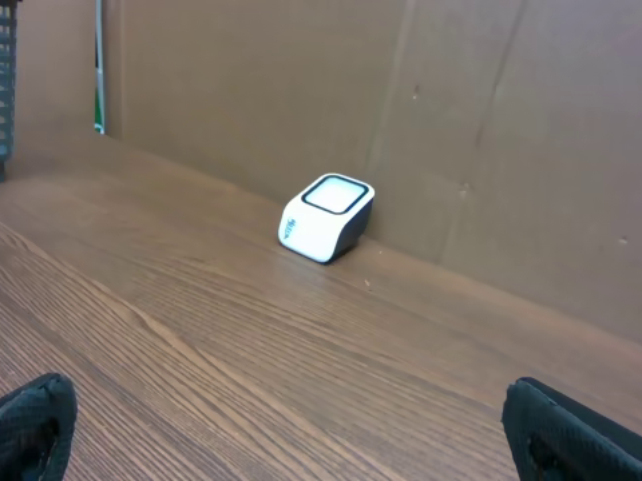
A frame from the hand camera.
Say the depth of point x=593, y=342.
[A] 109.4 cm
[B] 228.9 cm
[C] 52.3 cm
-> C
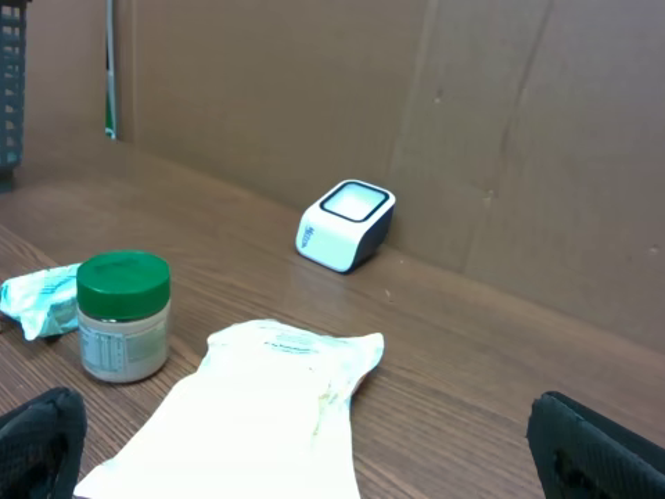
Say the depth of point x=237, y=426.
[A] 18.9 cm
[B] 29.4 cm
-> B
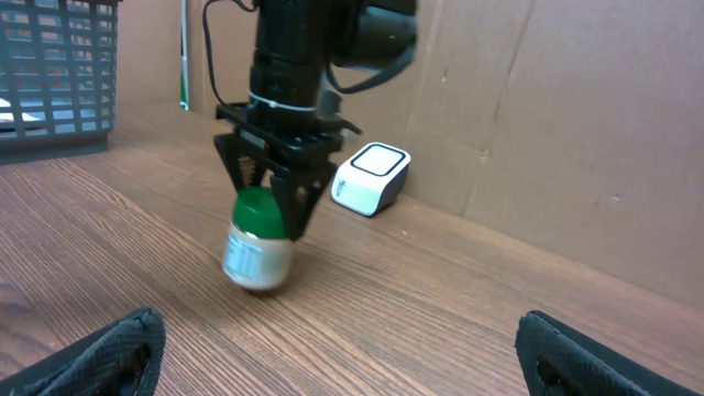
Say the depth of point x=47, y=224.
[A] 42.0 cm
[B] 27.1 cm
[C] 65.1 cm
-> A
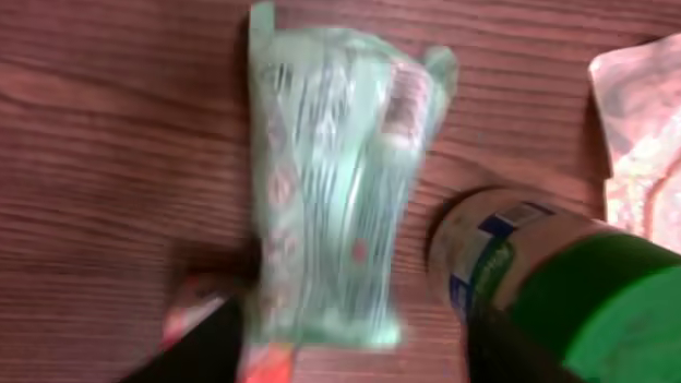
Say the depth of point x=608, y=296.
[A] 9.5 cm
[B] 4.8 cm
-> A
